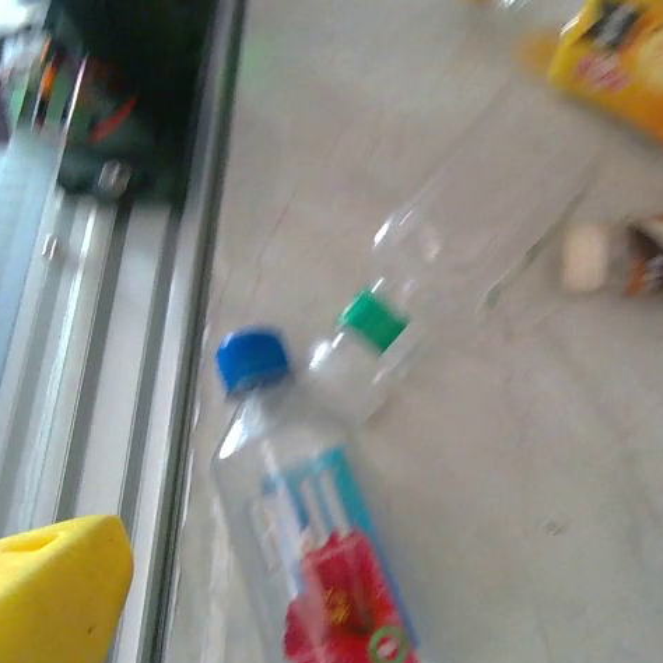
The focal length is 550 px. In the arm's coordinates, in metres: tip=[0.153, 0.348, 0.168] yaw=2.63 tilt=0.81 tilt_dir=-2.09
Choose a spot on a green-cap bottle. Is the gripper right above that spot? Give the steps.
Green-cap bottle: pixel (469, 252)
Where the gripper would land: (396, 540)
Offset right in the image ≈ 0.039 m
Offset up in the image ≈ 0.138 m
Image right, in the arm's axes = (cos(yaw), sin(yaw)) = (cos(2.63), sin(2.63)) = (-0.872, 0.490)
Image up, in the arm's axes = (-sin(yaw), cos(yaw)) = (-0.490, -0.872)
Move = offset right × image right + offset up × image up = 0.039 × (-0.872, 0.490) + 0.138 × (-0.490, -0.872) = (-0.102, -0.101) m
New position = tip + move = (0.153, 0.348) + (-0.102, -0.101) = (0.051, 0.247) m
Length of the move = √((-0.102)² + (-0.101)²) = 0.144 m
Lined up (within 0.02 m)? 0.144 ≥ 0.02, so no
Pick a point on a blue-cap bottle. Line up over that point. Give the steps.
Blue-cap bottle: pixel (322, 560)
Where the gripper would land: (396, 540)
Offset right in the image ≈ -0.025 m
Offset up in the image ≈ -0.006 m
Image right, in the arm's axes = (cos(yaw), sin(yaw)) = (cos(2.63), sin(2.63)) = (-0.872, 0.490)
Image up, in the arm's axes = (-sin(yaw), cos(yaw)) = (-0.490, -0.872)
Move = offset right × image right + offset up × image up = -0.025 × (-0.872, 0.490) + (-0.006) × (-0.490, -0.872) = (0.025, -0.007) m
New position = tip + move = (0.153, 0.348) + (0.025, -0.007) = (0.178, 0.341) m
Length of the move = √(0.025² + (-0.007)²) = 0.026 m
Lined up to begin with (within 0.02 m)? 0.026 ≥ 0.02, so no
